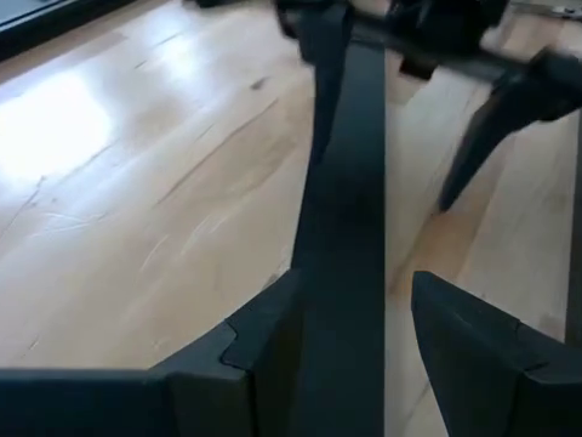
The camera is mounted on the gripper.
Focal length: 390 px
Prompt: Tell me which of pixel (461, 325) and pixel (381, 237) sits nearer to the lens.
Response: pixel (461, 325)

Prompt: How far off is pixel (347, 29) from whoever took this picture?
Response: 21.0 cm

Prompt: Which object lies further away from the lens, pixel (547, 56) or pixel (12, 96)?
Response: pixel (12, 96)

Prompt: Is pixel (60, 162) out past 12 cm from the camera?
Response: yes

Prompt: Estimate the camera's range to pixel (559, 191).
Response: 24.8 cm

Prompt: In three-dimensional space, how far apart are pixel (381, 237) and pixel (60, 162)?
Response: 21.6 cm

